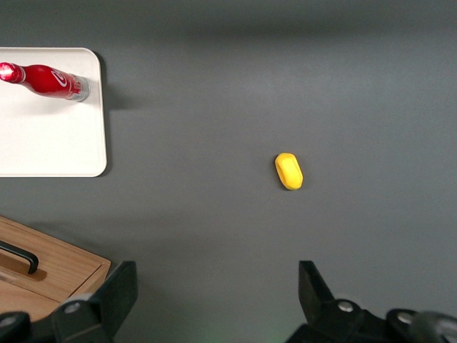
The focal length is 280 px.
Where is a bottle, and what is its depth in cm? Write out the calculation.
Location: (46, 78)
Opposite edges: (40, 94), (47, 66)
Size in pixels = √((47 - 40)² + (94 - 66)²) = 29 px
True size ≈ 4.9 cm
Distance = focal length × true size / size in pixels = 280 × 4.9 / 29 = 47.3 cm
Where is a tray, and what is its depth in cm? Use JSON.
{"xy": [51, 143], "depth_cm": 59.1}
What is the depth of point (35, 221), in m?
0.619
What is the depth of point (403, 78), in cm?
58.1
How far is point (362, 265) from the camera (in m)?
0.647
